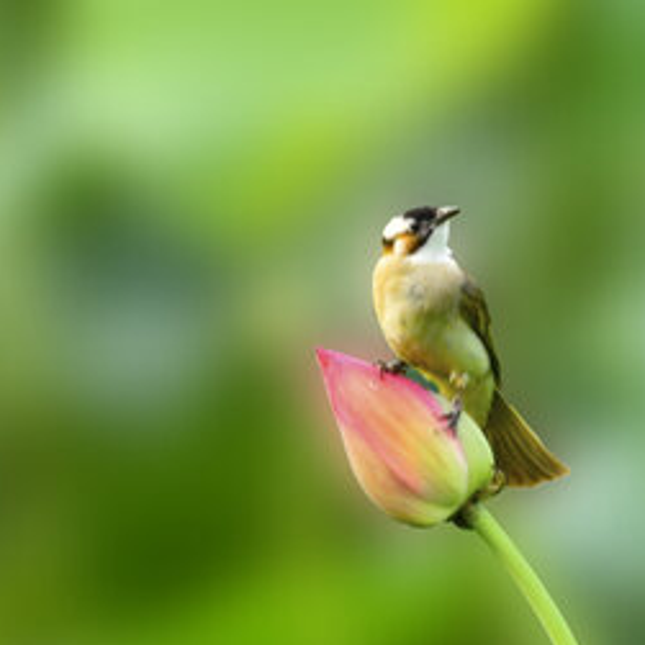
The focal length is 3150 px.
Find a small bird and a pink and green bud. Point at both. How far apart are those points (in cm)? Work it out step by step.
Small bird: at (450, 337), depth ≈ 181.8 cm
Pink and green bud: at (404, 440), depth ≈ 165.3 cm
Gap across the image ≈ 6.6 cm
Depth gap = 181.8 − 165.3 = 16.5 cm
Straight-line distance = √(gap across the image² + depth gap²) = √(6.6² + 16.5²) = 17.8 cm
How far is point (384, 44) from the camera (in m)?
2.457
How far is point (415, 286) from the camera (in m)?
1.845
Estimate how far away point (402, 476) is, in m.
1.641
